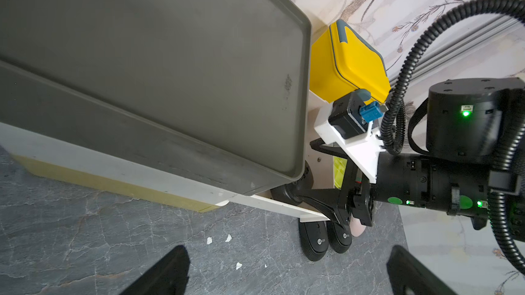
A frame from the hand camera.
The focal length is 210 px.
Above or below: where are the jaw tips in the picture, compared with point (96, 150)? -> The jaw tips appear below point (96, 150) in the picture.
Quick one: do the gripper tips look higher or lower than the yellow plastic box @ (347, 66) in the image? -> In the image, the gripper tips appear lower than the yellow plastic box @ (347, 66).
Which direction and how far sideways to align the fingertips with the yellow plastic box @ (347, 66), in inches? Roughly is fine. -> About 5 in to the right.
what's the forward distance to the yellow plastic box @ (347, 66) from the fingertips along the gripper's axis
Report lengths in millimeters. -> Close to 407 mm.
